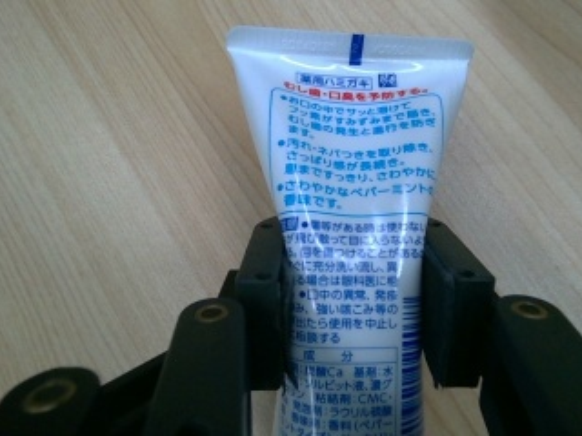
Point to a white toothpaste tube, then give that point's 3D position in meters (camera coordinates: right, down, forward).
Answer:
[351,173], at (0.012, -0.009, 0.078)

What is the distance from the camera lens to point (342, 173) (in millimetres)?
78

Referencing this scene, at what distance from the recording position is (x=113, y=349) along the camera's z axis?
0.415ft

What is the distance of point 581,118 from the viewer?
123 millimetres

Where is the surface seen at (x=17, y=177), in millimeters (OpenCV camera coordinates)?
(-92, -14, 138)

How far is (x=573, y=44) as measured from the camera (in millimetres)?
127

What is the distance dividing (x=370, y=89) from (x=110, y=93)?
0.334 ft

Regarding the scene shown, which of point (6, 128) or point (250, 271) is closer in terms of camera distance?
point (250, 271)

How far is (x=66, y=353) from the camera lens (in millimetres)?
128

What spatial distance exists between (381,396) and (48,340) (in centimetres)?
10.8

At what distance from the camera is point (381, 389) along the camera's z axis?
0.08 m

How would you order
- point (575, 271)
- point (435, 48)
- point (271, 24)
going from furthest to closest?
1. point (271, 24)
2. point (575, 271)
3. point (435, 48)

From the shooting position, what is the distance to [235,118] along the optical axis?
0.13 meters

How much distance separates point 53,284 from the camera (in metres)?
0.13

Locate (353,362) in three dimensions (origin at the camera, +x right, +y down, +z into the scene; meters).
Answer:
(0.013, 0.029, 0.078)

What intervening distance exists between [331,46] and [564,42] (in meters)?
0.10

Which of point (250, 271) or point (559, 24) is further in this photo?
point (559, 24)
